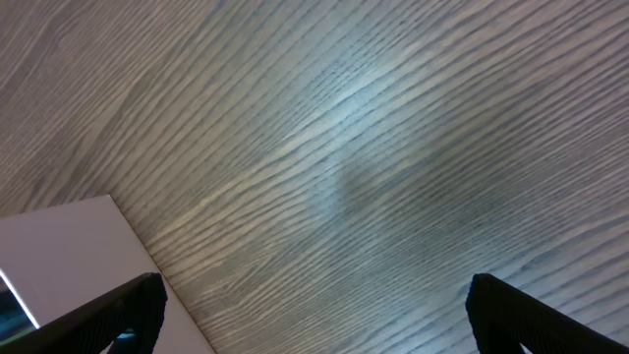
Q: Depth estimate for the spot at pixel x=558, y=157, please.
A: 20.6 cm
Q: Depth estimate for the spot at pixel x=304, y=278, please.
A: 26.3 cm
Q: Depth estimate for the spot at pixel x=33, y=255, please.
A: 22.1 cm
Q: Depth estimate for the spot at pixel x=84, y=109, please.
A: 30.0 cm
